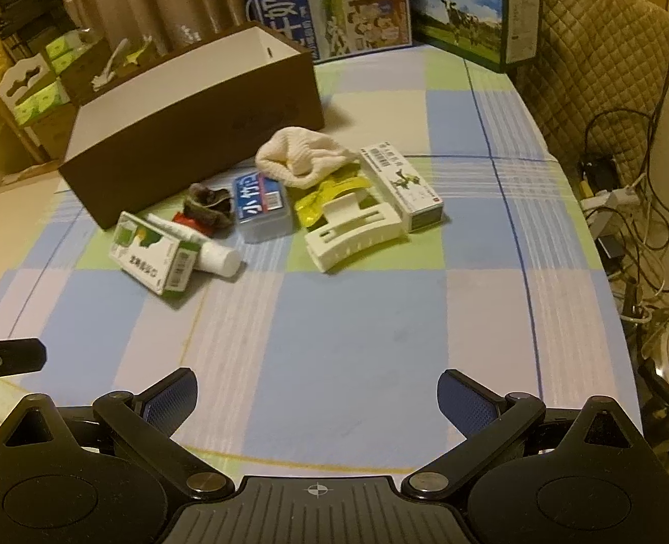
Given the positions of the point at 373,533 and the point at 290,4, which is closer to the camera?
the point at 373,533

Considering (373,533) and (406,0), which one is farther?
(406,0)

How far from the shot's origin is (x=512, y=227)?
13.83 inches

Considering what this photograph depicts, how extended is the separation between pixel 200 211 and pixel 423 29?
0.58 meters

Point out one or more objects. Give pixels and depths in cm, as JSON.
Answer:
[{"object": "cream knit cloth", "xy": [300, 156], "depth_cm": 37.4}, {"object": "white tube", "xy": [209, 247], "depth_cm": 35.2}, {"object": "yellow packet", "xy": [318, 199], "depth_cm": 38.0}, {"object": "long white box", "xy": [401, 183], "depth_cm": 37.1}]

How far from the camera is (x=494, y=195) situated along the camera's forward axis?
381 millimetres

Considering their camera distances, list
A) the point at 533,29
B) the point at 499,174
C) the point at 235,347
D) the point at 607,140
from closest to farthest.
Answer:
the point at 235,347
the point at 499,174
the point at 533,29
the point at 607,140

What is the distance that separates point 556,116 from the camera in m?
0.69

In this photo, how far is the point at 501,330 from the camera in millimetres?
286

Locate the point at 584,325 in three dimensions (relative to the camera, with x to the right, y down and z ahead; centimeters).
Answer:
(21.6, 4.4, 27.3)

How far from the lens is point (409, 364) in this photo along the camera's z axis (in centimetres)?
28.2

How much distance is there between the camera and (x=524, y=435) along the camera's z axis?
2.83 inches

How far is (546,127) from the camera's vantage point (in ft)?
2.36

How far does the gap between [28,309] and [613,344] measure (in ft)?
2.15

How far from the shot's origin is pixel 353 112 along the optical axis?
1.680 feet

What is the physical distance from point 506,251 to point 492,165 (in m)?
0.14

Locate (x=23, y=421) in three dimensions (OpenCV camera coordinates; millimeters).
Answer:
(-70, 34, 59)

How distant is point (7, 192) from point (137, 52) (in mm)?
879
